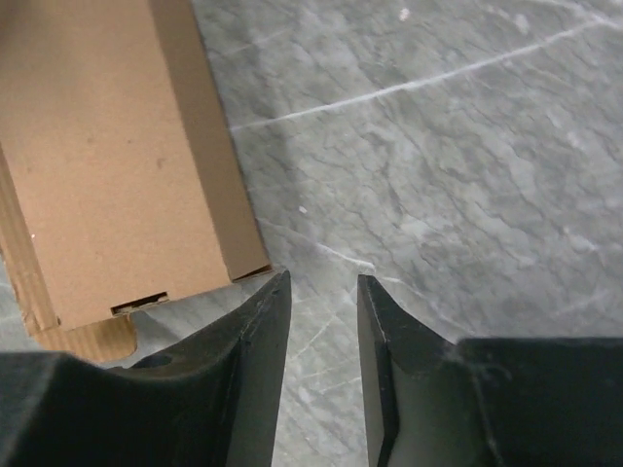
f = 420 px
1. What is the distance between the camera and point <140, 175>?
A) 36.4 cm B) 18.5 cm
B)
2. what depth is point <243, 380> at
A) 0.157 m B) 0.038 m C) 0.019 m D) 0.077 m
D)
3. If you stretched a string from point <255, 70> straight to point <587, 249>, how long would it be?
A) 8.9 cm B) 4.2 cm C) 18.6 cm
C)
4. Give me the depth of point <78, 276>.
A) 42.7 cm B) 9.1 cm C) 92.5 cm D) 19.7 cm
D)
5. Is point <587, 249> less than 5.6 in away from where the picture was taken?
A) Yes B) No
B)
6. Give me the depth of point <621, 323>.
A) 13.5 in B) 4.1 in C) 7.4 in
C)
